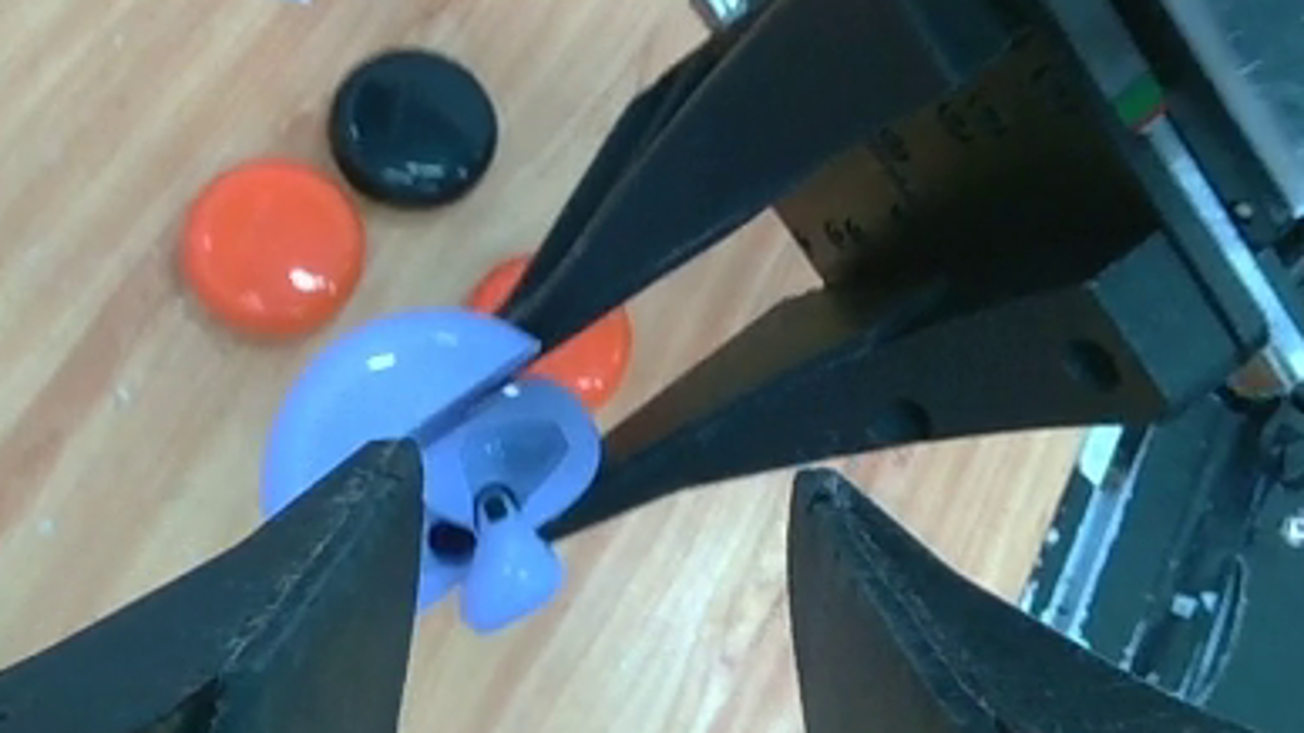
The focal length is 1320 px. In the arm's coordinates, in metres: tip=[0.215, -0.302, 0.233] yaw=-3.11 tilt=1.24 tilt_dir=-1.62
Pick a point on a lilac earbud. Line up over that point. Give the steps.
Lilac earbud: pixel (509, 442)
Where the gripper would land: (415, 661)
Error right in the picture ≈ -0.002 m
Error up in the picture ≈ 0.017 m
Picture right, in the arm's axes = (cos(yaw), sin(yaw)) = (cos(-3.11), sin(-3.11)) = (-1.000, -0.032)
Picture up, in the arm's axes = (-sin(yaw), cos(yaw)) = (0.032, -1.000)
Move = error right · picture right + error up · picture up = -0.002 · (-1.000, -0.032) + 0.017 · (0.032, -1.000) = (0.003, -0.017) m
Goal = tip + move = (0.215, -0.302) + (0.003, -0.017) = (0.218, -0.319) m
Distance to move = √(0.003² + (-0.017)²) = 0.017 m
Lined up already (within 0.02 m)? 0.017 < 0.02, so yes
